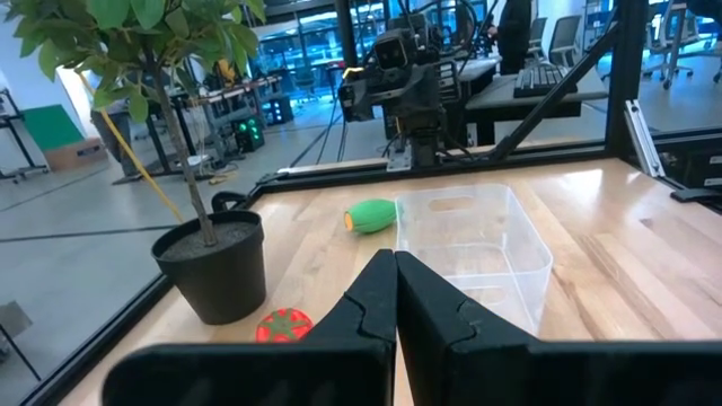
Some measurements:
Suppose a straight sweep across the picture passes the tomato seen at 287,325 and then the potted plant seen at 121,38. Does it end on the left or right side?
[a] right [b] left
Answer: b
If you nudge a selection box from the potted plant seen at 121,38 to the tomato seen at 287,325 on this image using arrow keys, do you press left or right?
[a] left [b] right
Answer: b
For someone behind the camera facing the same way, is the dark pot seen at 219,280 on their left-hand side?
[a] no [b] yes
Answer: b
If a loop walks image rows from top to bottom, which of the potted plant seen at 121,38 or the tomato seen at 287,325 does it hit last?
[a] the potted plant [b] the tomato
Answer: b
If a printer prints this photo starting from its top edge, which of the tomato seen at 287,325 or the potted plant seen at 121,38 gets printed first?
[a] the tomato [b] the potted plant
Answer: b
